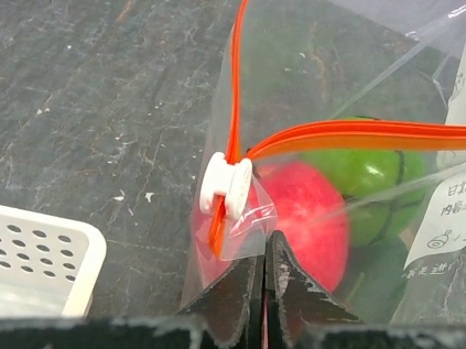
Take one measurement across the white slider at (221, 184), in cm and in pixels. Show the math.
Physical span ≈ 1.1 cm
Opposite edges: (203, 180), (248, 191)
Span in the image = √((248 − 203)² + (191 − 180)²) = 46 px
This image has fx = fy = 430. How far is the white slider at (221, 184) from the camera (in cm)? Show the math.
Depth = focal length × physical span / span in the image = 430 × 1.1 / 46 = 10.3 cm
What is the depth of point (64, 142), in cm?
39.2
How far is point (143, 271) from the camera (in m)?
0.33
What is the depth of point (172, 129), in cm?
43.6
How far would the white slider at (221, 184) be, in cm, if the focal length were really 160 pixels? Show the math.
Depth = focal length × physical span / span in the image = 160 × 1.1 / 46 = 3.8 cm
